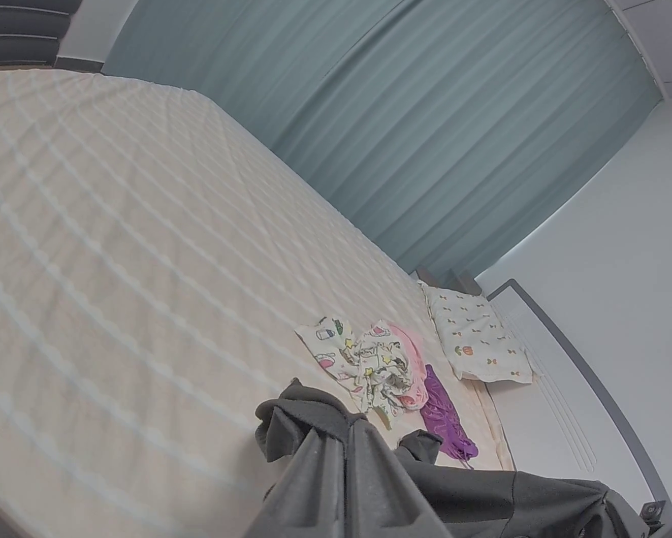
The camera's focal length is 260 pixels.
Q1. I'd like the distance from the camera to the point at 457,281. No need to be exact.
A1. 6 feet

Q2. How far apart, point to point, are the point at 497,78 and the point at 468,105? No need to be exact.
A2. 1 foot

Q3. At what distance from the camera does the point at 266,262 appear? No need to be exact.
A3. 2 feet

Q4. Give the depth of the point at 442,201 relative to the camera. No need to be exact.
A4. 5 feet

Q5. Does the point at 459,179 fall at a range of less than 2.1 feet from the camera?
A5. no

